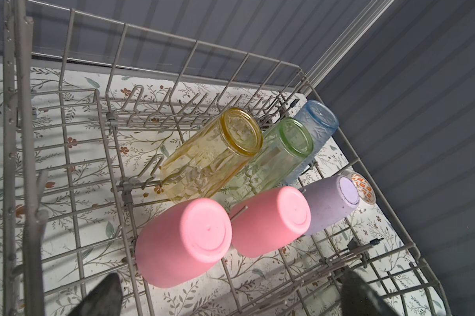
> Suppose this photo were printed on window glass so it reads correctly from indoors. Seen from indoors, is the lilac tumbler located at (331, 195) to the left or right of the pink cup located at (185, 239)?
right
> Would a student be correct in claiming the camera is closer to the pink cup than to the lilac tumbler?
yes
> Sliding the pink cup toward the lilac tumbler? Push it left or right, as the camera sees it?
right
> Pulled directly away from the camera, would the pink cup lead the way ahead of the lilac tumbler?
no
